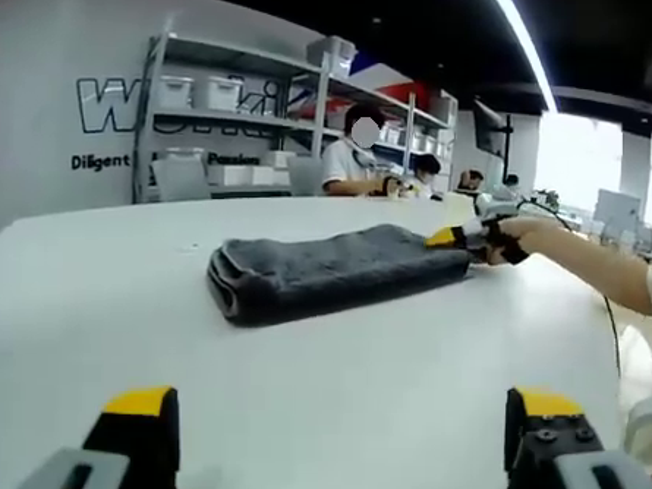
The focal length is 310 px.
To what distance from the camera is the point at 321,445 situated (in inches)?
5.68

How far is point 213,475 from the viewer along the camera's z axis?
0.378ft

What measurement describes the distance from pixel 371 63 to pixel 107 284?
15.307 feet

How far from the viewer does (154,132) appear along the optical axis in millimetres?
2220

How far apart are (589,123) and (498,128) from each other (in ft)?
14.788

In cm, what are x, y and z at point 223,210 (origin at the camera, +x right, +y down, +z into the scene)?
(-30.3, -10.1, 87.1)

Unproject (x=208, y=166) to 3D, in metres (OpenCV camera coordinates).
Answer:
(-1.006, -0.663, 2.439)

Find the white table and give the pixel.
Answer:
(72,324)

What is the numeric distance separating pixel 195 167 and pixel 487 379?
1768 mm

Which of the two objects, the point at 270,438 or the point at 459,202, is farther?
the point at 459,202

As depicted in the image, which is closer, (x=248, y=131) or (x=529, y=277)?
(x=529, y=277)

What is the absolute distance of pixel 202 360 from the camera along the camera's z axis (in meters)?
0.209

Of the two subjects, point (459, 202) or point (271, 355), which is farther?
point (459, 202)

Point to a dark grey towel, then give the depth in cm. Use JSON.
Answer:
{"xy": [336, 273], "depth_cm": 34.0}

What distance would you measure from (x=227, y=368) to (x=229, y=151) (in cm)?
292.1

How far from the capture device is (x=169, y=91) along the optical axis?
178.2 cm

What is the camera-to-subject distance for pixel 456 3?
2472 millimetres

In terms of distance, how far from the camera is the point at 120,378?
0.170 metres

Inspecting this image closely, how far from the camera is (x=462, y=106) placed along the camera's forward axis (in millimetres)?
5452
